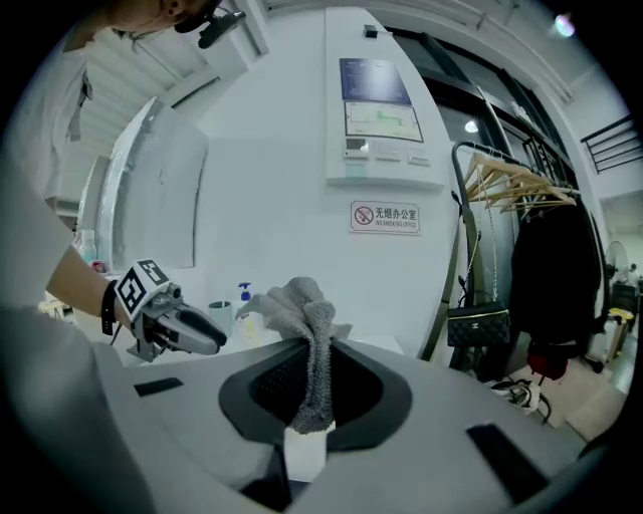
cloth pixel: (299, 305)
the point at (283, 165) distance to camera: 53.9 centimetres
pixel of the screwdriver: screwdriver not visible
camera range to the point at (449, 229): 46.0 centimetres
